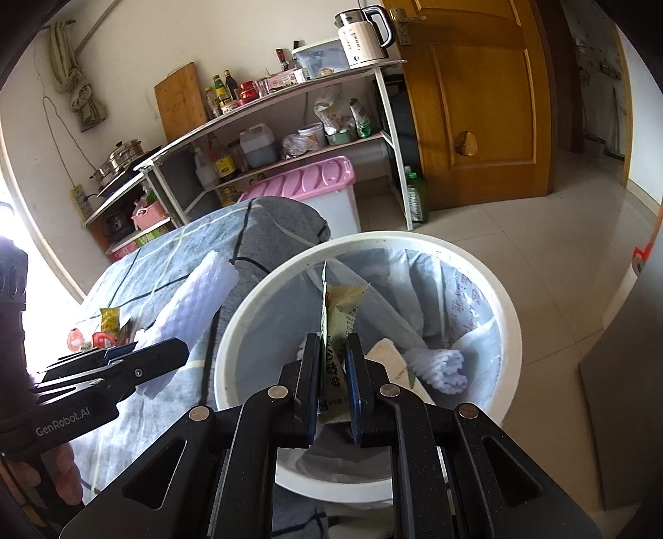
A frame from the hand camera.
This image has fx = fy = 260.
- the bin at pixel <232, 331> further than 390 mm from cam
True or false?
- false
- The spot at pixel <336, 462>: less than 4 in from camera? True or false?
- false
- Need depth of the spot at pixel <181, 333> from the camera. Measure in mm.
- 138 mm
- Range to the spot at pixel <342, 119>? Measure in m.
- 1.009 m
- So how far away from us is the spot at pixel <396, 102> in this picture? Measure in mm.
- 920 mm
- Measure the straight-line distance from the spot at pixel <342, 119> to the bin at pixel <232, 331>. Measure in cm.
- 112.0 cm
